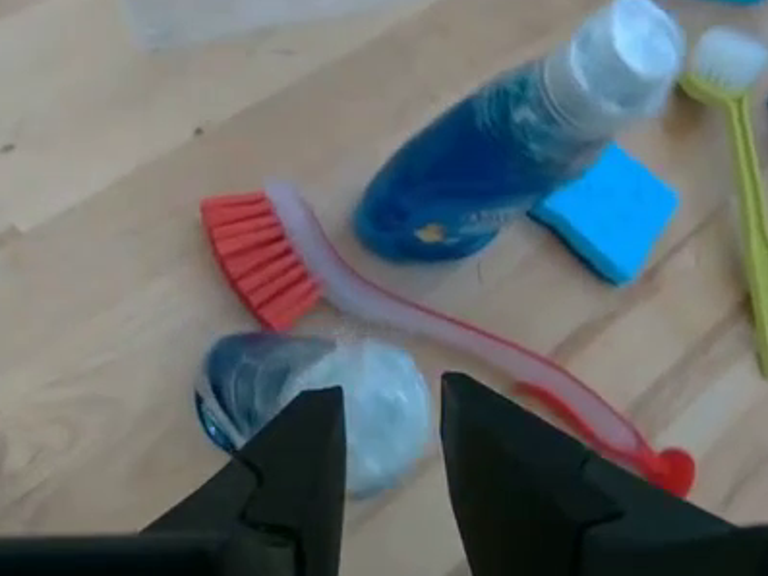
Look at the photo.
Measured along the camera's axes, the move that sends the red brush at 287,269 to where the bottle at 519,138 is comes to 8 cm right, 4 cm up and 8 cm back.
For the red brush at 287,269 to get to the yellow brush at 730,64, it must be dragged across the image to the right.
Toward the red brush at 287,269, the yellow brush at 730,64 must move in the image in this vertical direction: down.
Relative to the yellow brush at 730,64, the bottle in camera depth is closer.
